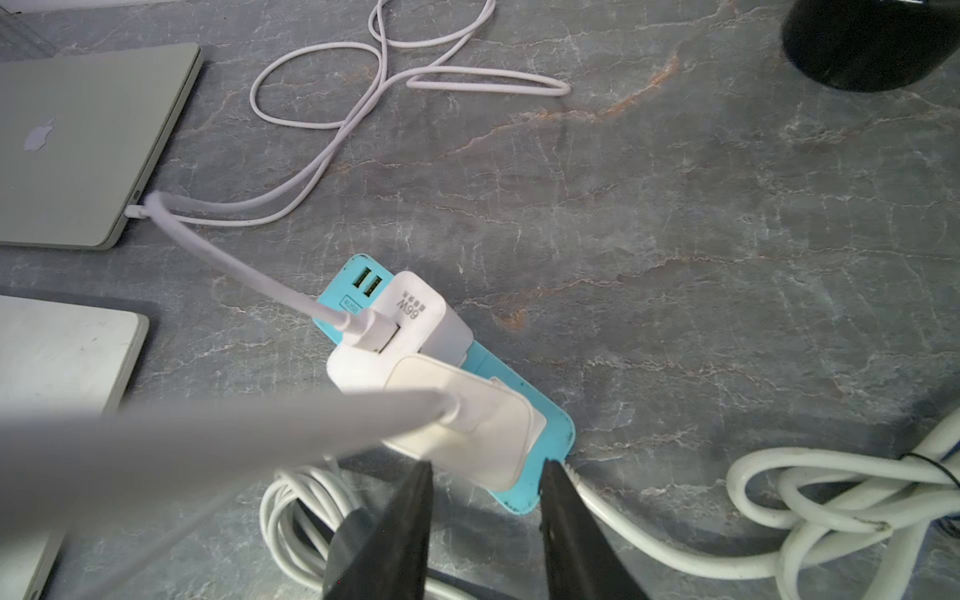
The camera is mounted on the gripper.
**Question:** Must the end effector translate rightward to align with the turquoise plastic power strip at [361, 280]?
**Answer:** No.

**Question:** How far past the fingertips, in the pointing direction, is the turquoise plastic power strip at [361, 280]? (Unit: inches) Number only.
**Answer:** 4.6

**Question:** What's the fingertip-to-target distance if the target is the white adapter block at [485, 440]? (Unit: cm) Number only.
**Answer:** 1.3

